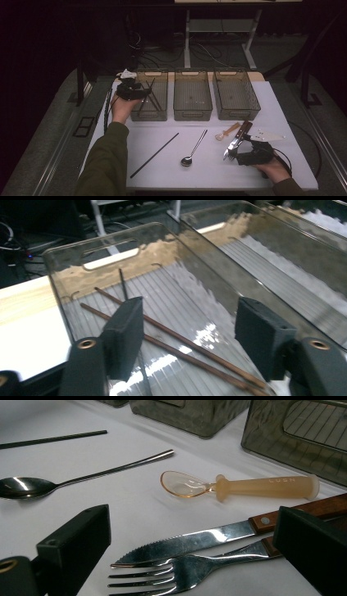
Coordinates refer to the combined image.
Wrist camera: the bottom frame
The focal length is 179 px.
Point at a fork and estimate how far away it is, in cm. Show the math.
Position in the image: (180, 572)
Edge pixels: (191, 554), (197, 584)
Apparent size = sqrt((197 - 191)^2 + (584 - 554)^2) = 31 px
Real size: about 2.0 cm
Distance from the camera = focal length * real size / apparent size = 179 * 2.0 / 31 = 11.5 cm
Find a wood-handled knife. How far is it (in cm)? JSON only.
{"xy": [192, 544], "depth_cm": 13.2}
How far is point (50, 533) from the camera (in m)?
0.154
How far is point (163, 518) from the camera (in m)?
0.151
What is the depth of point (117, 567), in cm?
12.8
